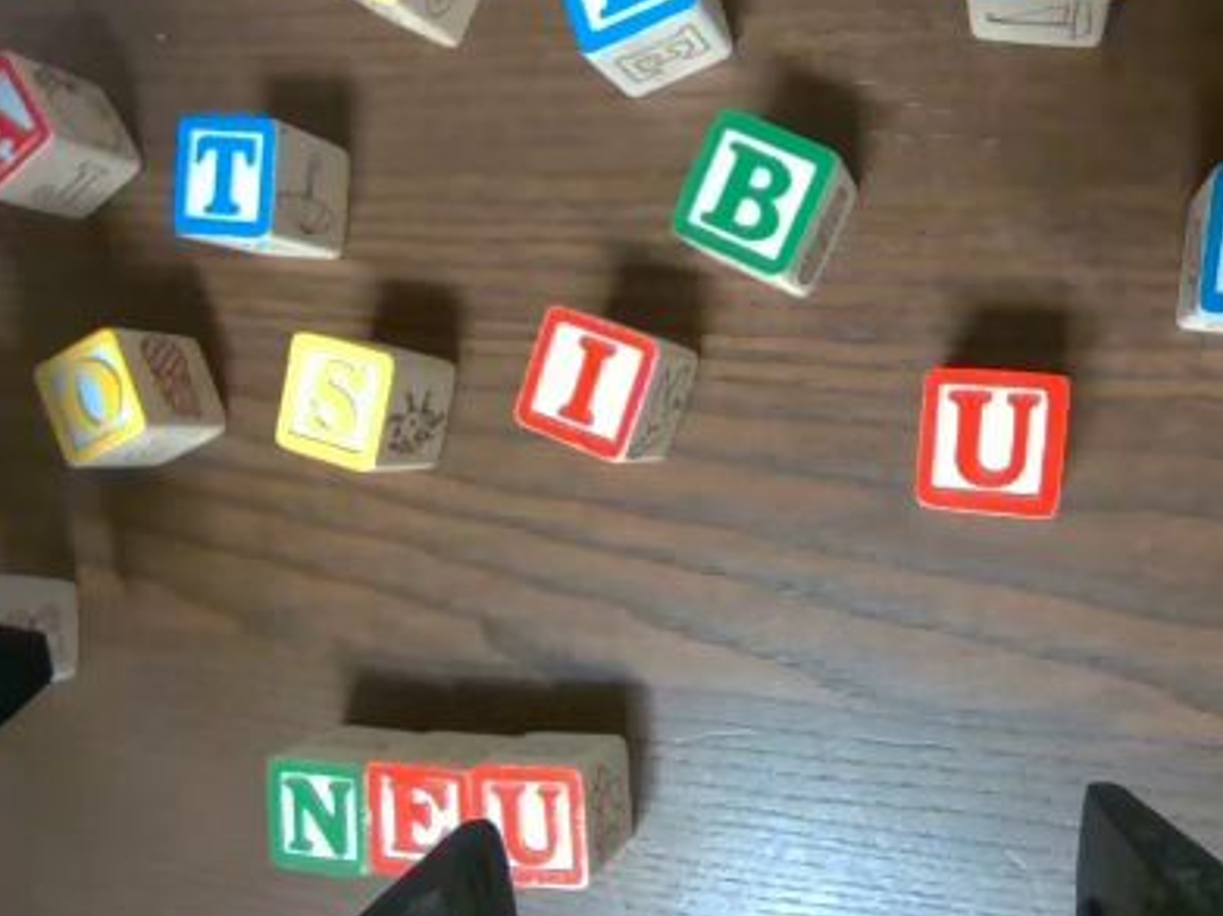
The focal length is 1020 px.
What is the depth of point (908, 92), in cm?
24.4
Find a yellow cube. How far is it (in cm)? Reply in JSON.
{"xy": [126, 386], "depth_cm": 26.9}
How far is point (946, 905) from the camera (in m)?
0.26
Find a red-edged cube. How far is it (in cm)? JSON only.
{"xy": [996, 411], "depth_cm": 21.5}
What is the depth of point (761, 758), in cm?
26.4
